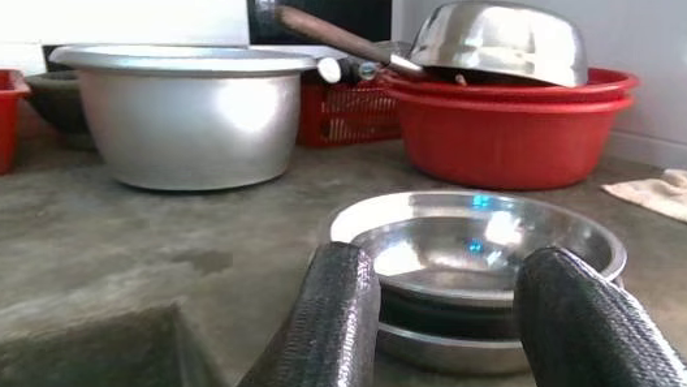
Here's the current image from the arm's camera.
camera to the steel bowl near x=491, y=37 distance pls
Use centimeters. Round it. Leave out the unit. 53
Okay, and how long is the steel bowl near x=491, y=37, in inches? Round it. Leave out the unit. 7
